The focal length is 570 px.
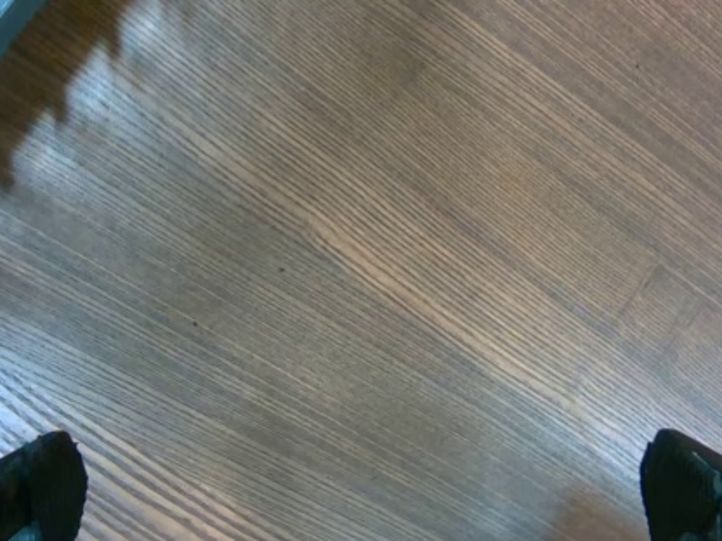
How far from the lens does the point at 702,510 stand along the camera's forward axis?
7.8 cm

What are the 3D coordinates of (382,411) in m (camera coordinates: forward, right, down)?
(0.275, 0.011, 0.069)

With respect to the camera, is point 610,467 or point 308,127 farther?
point 610,467

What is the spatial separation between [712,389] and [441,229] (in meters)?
0.182

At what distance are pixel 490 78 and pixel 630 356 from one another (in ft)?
0.536

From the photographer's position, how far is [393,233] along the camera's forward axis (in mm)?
271

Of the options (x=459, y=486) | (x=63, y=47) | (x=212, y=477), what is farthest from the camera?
(x=459, y=486)

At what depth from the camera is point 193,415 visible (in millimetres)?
259

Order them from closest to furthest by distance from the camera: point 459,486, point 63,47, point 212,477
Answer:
point 63,47, point 212,477, point 459,486

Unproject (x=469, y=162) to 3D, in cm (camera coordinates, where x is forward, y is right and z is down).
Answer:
(27.5, 5.3, -5.3)

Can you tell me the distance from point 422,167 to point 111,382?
0.173 m

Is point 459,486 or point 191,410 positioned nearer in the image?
point 191,410

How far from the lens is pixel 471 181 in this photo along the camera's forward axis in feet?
0.906

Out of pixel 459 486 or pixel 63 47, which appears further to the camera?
pixel 459 486

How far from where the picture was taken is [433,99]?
270 mm

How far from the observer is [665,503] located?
0.288ft

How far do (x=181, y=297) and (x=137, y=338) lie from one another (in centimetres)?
2.6

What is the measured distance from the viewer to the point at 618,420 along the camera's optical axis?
11.80 inches

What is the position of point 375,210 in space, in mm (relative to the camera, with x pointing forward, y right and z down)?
(268, 7, -29)

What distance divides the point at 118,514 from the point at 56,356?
3.03 inches

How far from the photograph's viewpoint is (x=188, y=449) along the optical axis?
0.851 feet

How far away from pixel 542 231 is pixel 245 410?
0.557 feet

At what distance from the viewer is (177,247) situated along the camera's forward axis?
253 mm
